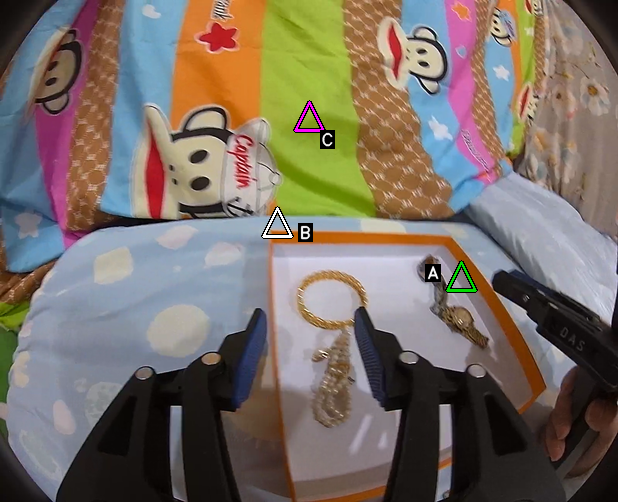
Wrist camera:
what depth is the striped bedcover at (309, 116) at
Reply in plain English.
30.4 centimetres.
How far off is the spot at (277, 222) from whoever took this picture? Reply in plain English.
About 26.3 centimetres from the camera.
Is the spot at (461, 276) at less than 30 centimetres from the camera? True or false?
True.
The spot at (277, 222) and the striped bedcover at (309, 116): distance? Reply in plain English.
The distance is about 17.0 centimetres.
